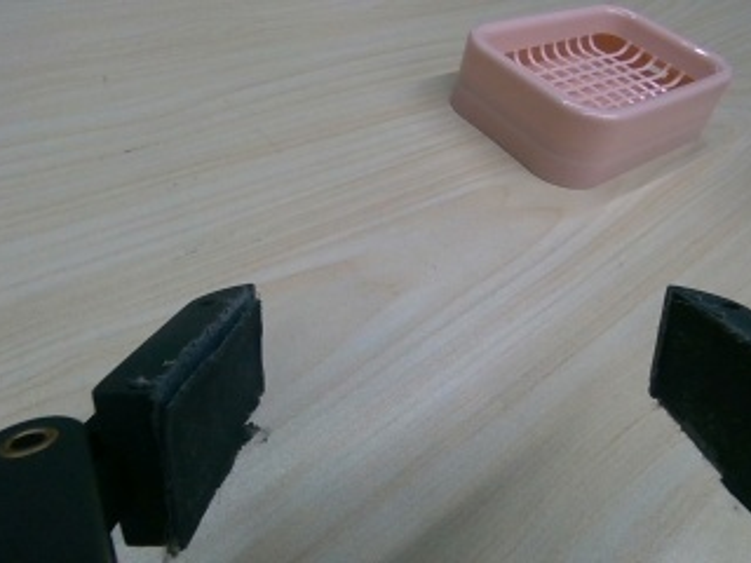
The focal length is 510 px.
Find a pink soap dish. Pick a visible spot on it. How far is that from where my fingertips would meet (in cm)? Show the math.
Where the fingertips would meet: pixel (459, 310), depth ≈ 11.2 cm
Pink soap dish: pixel (587, 87), depth ≈ 24.4 cm
Ahead = object depth - fingertip depth = 24.4 - 11.2 = 13.2 cm
Right of the fingertips ≈ 7.5 cm
Down from the fingertips ≈ -10.0 cm
Distance = √(ahead² + right² + down²) = √(13.2² + 7.5² + (-10.0)²) = 18.2 cm
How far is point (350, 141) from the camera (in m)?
0.212
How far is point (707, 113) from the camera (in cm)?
24.3
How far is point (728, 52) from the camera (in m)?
0.351
